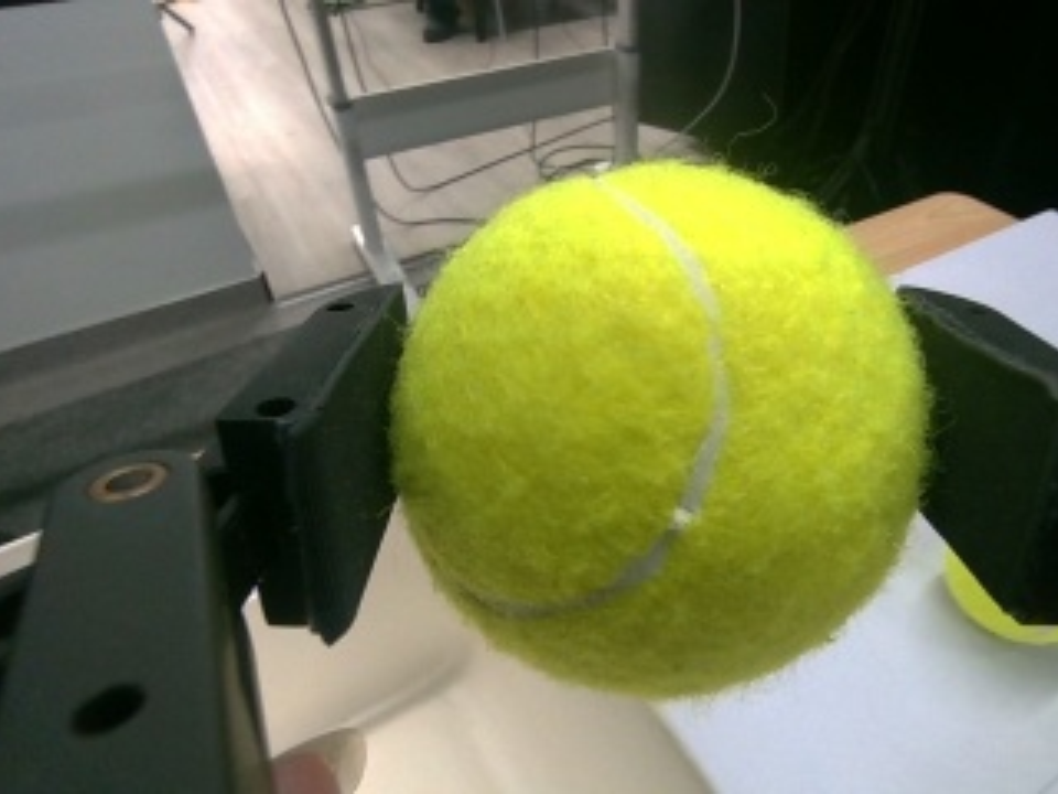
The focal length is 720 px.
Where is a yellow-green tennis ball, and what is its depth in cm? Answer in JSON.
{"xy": [662, 395], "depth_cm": 7.8}
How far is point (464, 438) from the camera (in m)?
0.085
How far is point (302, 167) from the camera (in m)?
2.302
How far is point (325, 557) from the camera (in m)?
0.081
